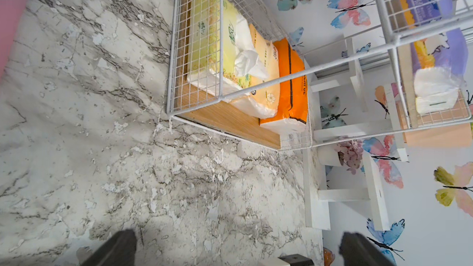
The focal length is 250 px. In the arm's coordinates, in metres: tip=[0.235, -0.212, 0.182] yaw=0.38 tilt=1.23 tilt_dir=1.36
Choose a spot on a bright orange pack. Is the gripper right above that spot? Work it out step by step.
Bright orange pack: at (289, 120)
Going straight down, the gripper lands at: (40, 235)
Error right in the image ≈ 0.302 m
Error up in the image ≈ 0.164 m
Image right, in the arm's axes = (cos(yaw), sin(yaw)) = (cos(0.38), sin(0.38)) = (0.929, 0.371)
Image up, in the arm's axes = (-sin(yaw), cos(yaw)) = (-0.371, 0.929)
Move = error right * image right + error up * image up = 0.302 * (0.929, 0.371) + 0.164 * (-0.371, 0.929) = (0.220, 0.264) m
New position = tip + move = (0.235, -0.212) + (0.220, 0.264) = (0.455, 0.052) m
Distance to move = sqrt(0.220^2 + 0.264^2) = 0.344 m
Lined up (within 0.02 m)? 0.344 >= 0.02, so no
